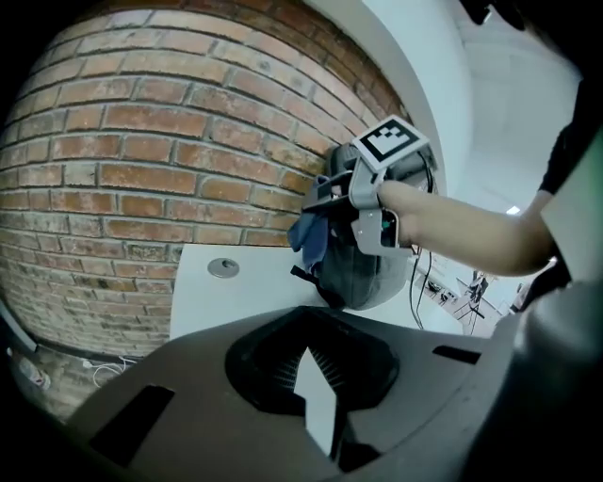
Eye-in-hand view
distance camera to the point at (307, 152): 34 cm
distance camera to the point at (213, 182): 26 cm
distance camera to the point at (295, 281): 32 cm
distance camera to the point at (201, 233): 30 cm
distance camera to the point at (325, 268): 29 cm
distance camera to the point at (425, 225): 12 cm
